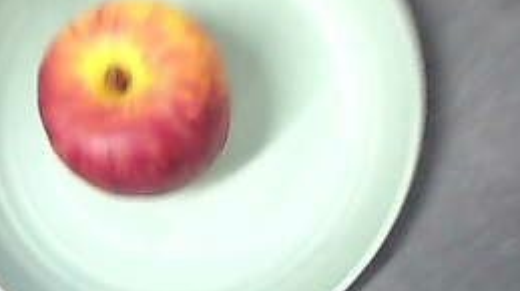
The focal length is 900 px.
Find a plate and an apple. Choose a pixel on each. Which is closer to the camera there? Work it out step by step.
Plate: pixel (195, 275), depth ≈ 37.6 cm
Apple: pixel (133, 85), depth ≈ 31.4 cm
Comparison: 31.4 < 37.6
Answer: apple
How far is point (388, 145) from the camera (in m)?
0.360
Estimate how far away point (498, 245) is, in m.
0.372
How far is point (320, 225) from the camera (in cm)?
36.8
